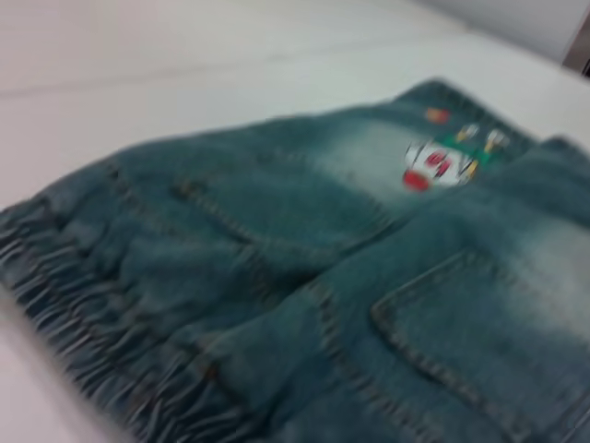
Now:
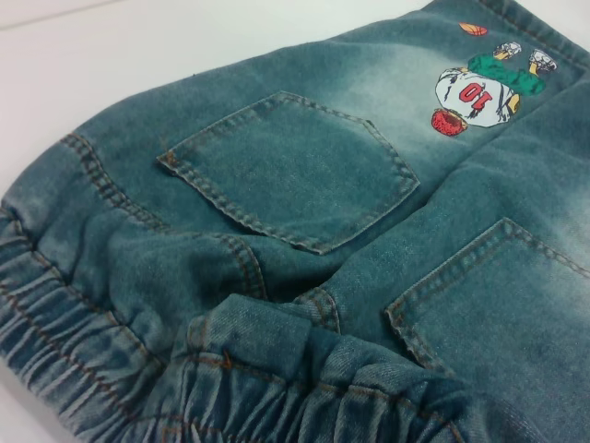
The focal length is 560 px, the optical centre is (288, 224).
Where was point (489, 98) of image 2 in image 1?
[451, 164]
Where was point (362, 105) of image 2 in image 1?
[344, 163]
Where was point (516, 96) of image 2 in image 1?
[474, 163]
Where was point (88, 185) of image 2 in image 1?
[113, 195]
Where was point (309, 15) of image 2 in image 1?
[297, 97]
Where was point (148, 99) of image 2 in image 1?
[166, 141]
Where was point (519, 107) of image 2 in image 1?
[476, 171]
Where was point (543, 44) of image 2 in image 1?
[496, 128]
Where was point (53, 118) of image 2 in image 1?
[83, 154]
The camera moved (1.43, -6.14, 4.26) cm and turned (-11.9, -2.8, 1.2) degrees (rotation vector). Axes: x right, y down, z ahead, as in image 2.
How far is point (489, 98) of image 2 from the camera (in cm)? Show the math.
In image 1: (451, 164)
Lens distortion: small
With the camera's turn undone = (451, 164) rotated by (11.9, 2.8, -1.2) degrees = (487, 36)
Disparity in y = 36 - 98 = -62 px
Pixels from centre = 36 - 224 = -188 px
Depth = (focal length * move down - pixels from centre * move ahead) / disparity = (560 * (-6.14) - (-188) * 4.26) / (-62) = (-3438.4 - (-800.88)) / (-62) = -2637.52 / (-62) = 42.5 cm
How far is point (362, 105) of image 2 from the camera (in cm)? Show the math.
In image 1: (344, 163)
Lens distortion: small
With the camera's turn undone = (344, 163) rotated by (11.9, 2.8, -1.2) degrees = (373, 38)
Disparity in y = 38 - 105 = -67 px
Pixels from centre = 38 - 224 = -186 px
Depth = (focal length * move down - pixels from centre * move ahead) / disparity = (560 * (-6.14) - (-186) * 4.26) / (-67) = (-3438.4 - (-792.36)) / (-67) = -2646.04 / (-67) = 39.5 cm
